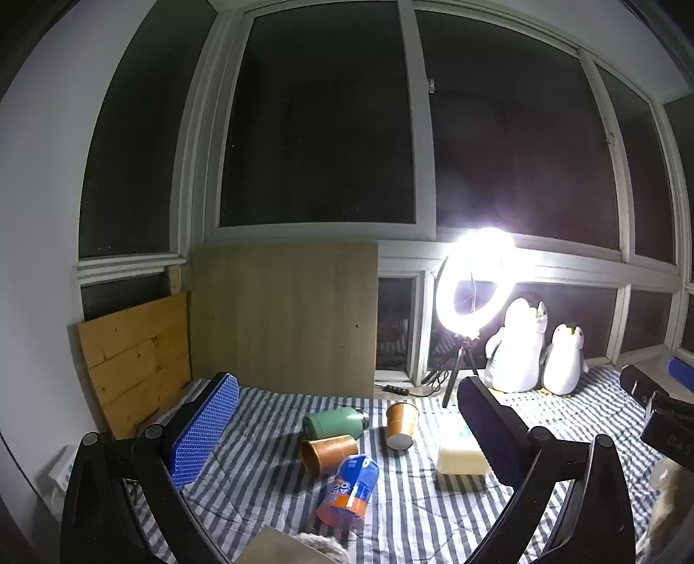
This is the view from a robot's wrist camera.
[INFO] the surface at (356, 285) distance from viewpoint: 25.7 inches
[INFO] the green cup near (336, 423) minus the cream cup near (460, 458) depth: 4.0 inches
[INFO] the surface at (560, 330) farther than the striped blanket near (269, 490) by: 9.4 inches
